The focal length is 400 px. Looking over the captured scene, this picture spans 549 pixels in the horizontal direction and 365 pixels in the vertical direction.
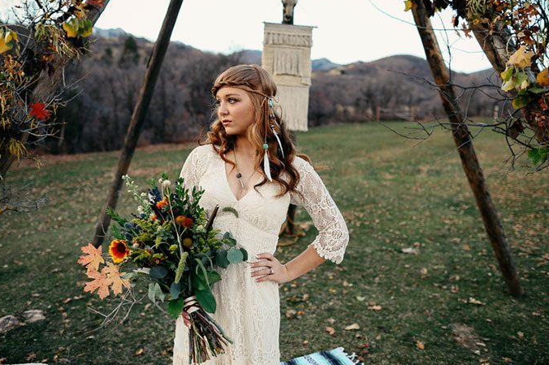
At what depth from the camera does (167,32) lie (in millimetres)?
4763

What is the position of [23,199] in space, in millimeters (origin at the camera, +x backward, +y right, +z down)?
(-3237, -2045, 135)

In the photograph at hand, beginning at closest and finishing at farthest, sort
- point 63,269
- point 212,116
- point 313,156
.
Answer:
point 212,116 < point 63,269 < point 313,156

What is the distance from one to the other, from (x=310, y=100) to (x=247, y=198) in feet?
85.3

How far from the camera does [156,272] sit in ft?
5.74

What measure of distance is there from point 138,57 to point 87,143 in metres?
9.78

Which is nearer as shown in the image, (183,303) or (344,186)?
(183,303)

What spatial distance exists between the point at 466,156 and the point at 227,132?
11.0 ft

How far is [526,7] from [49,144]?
1742 centimetres

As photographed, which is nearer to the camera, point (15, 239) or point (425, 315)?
point (425, 315)

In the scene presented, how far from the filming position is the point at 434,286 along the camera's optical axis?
207 inches

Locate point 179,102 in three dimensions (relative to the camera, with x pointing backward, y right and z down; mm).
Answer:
(-22442, -5353, -4486)

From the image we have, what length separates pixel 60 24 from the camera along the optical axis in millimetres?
2675

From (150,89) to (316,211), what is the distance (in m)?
3.47

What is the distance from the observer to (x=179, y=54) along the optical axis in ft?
89.8

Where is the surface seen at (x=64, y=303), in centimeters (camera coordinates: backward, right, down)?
(-472, -248, 144)

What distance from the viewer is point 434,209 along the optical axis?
349 inches

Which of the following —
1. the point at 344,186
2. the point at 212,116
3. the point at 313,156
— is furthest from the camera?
the point at 313,156

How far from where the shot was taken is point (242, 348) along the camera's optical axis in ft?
6.90

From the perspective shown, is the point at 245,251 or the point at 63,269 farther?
the point at 63,269

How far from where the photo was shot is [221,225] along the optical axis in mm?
2140

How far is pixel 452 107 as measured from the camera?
3.88 meters

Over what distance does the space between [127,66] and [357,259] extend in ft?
72.5
